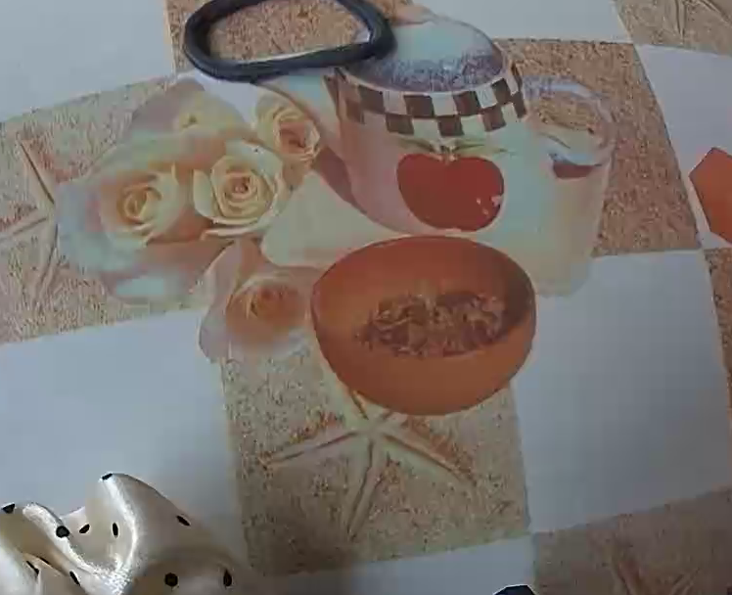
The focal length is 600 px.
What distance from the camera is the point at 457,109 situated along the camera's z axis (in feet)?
0.50

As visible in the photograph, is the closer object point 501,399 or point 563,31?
point 501,399

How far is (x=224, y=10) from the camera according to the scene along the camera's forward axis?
0.497 feet

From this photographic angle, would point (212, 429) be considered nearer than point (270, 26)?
Yes

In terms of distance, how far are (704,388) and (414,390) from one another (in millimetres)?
82

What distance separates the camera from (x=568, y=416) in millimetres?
138

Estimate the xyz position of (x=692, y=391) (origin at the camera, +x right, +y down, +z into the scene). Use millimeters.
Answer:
(88, 20, 143)

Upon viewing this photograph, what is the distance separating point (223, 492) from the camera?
0.13 m

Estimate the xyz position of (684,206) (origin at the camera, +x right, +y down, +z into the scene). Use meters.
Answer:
(0.091, -0.029, 0.153)

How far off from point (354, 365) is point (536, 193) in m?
0.06

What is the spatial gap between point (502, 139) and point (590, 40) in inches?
1.98

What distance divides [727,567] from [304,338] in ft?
0.44

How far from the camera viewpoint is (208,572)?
0.319 ft

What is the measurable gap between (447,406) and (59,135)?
11.9 cm

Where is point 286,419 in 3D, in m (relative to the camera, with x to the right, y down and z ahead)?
(-0.018, 0.027, 0.132)

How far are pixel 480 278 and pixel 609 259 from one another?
1.44 inches

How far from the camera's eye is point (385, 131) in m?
0.15

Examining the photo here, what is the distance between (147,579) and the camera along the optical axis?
3.46 inches

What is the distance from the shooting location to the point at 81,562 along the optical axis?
88 millimetres

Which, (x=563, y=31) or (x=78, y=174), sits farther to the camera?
(x=563, y=31)

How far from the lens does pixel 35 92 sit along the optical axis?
5.61 inches
